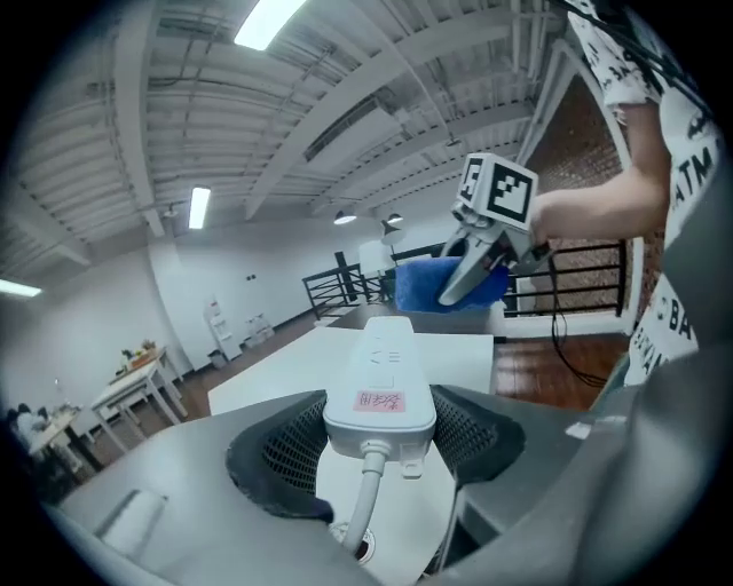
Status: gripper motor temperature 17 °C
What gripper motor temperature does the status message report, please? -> The status message reports a gripper motor temperature of 17 °C.
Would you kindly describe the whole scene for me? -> This is a wide, fisheye view of a bright indoor room with white walls, exposed ceiling beams and long ceiling lights. In the foreground, dark gripper fingers hold a white power strip above a white surface, while a second gripper on the right holds something blue beside a person in a patterned white shirt. Tables with various items on them stand further back on the left.
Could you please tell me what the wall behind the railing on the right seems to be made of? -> It looks like brick.
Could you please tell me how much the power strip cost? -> I'm afraid I can't tell its price from the photo.
What's the z-distance of the spot at pixel (348,318) from the camera? Measure in m. -> 0.92 meters
